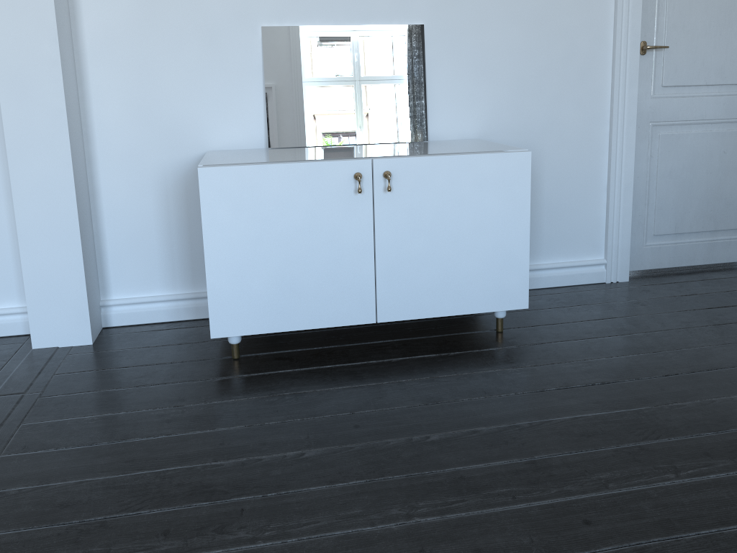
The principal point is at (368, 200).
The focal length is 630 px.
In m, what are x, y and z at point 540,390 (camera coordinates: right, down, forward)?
(0.56, 0.61, 2.06)

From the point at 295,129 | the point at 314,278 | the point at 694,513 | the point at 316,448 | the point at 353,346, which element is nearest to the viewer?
the point at 694,513

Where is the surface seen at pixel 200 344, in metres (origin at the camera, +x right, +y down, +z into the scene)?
(-0.66, 0.57, 2.50)

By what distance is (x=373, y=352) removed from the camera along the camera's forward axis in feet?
7.81

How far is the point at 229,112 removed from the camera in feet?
8.75

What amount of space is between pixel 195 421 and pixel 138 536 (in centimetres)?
50

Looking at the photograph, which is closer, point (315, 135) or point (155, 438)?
point (155, 438)

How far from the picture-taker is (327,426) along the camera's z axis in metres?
1.87

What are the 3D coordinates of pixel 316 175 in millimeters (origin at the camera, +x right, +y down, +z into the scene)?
(-182, -89, 2216)

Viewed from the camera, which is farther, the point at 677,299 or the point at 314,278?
the point at 677,299

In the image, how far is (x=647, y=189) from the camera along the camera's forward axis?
10.3ft

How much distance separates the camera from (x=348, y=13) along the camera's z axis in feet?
8.81

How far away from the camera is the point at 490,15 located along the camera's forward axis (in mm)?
2800

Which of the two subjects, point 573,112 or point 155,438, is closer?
point 155,438

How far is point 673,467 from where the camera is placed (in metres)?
1.63

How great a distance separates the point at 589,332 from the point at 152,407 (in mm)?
1644

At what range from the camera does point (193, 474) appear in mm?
1657

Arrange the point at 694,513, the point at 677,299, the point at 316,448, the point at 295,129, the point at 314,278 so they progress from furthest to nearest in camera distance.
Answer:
the point at 677,299, the point at 295,129, the point at 314,278, the point at 316,448, the point at 694,513

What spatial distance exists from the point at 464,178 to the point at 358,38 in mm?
822

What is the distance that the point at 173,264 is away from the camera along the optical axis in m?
2.73

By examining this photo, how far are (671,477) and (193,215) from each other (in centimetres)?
198

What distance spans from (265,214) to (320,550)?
1122 mm

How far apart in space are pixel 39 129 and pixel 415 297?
1.53m
